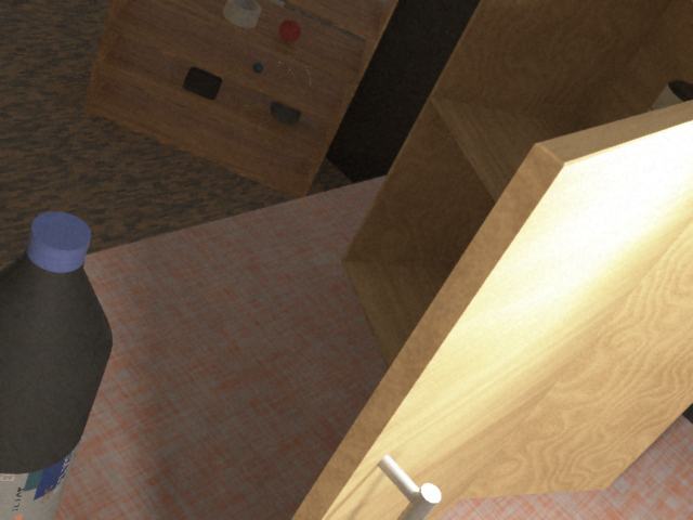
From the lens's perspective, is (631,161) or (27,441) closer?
(631,161)

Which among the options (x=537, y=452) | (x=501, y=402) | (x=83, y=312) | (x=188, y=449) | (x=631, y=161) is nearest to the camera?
(x=631, y=161)

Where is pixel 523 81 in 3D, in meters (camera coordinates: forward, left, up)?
(0.930, -0.193, 0.194)

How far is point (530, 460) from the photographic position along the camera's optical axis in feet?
2.728

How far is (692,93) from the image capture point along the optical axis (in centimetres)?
81.6

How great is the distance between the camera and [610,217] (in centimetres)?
41.7

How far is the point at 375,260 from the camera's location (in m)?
1.064

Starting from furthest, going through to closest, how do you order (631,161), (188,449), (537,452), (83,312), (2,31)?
(2,31) → (537,452) → (188,449) → (83,312) → (631,161)

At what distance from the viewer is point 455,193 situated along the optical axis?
102.2 centimetres

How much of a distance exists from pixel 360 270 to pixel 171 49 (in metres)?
1.552

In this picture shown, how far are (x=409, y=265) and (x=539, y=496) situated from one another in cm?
33.5

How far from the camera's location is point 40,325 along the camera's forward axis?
17.80 inches

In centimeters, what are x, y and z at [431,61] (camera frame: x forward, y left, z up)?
(248.4, -24.7, 57.7)

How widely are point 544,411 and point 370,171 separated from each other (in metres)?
2.011

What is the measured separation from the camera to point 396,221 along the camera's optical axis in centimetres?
102.6

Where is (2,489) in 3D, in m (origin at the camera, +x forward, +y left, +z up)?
(0.514, 0.207, -0.138)

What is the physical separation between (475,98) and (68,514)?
577 millimetres

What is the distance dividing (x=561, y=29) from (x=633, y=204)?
0.514 metres

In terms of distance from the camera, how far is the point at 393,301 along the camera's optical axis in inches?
40.43

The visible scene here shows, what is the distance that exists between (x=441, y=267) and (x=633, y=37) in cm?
36.4

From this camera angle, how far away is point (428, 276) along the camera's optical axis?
3.590ft

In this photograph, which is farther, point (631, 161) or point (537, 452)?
point (537, 452)
